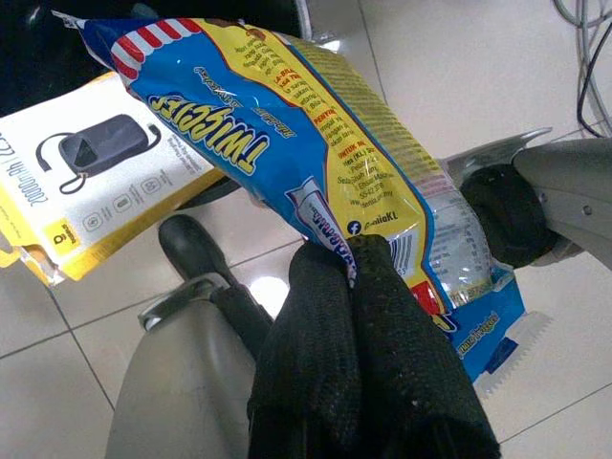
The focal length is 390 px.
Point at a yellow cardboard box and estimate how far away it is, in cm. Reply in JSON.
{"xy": [105, 183], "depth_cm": 26.4}
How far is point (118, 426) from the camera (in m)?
0.17
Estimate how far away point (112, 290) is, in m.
0.57
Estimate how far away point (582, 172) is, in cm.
22.0
